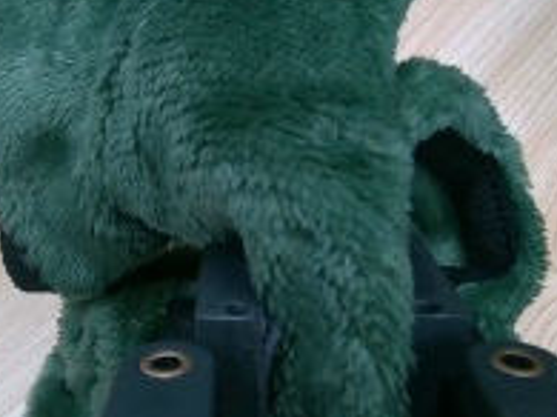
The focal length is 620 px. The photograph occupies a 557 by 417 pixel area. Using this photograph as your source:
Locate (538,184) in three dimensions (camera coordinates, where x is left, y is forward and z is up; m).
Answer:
(-0.120, 0.296, 0.011)

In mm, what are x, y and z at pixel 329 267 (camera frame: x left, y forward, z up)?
(-6, 72, -7)

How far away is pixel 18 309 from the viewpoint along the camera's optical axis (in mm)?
247

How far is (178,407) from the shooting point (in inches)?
2.50

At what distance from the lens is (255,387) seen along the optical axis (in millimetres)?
75

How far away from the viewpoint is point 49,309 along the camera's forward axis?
0.25 m

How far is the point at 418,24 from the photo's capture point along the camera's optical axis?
0.33m

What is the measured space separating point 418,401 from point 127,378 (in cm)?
3.5

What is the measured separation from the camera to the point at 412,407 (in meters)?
0.08

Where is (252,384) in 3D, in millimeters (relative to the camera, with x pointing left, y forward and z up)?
(3, 75, -21)

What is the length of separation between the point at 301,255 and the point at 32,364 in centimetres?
20.1

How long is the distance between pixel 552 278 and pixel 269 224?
235 millimetres

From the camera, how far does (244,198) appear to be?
0.07 meters

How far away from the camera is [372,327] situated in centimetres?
7.1

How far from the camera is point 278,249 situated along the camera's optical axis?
0.07 meters

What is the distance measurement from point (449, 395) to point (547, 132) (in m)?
0.26

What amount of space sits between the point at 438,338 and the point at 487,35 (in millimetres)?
292
